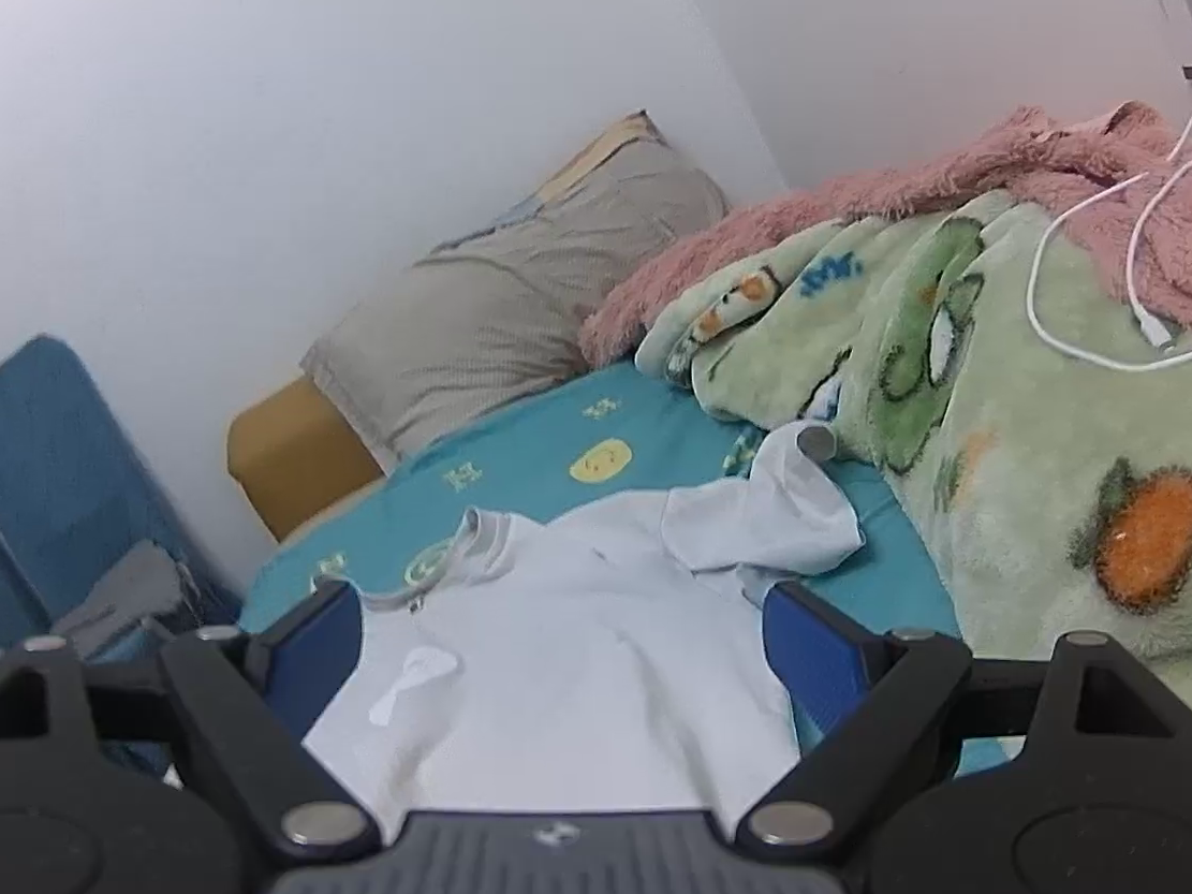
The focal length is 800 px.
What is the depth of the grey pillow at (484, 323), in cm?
124.4
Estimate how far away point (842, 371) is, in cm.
61.4
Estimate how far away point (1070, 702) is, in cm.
6.6
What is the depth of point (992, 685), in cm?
8.1
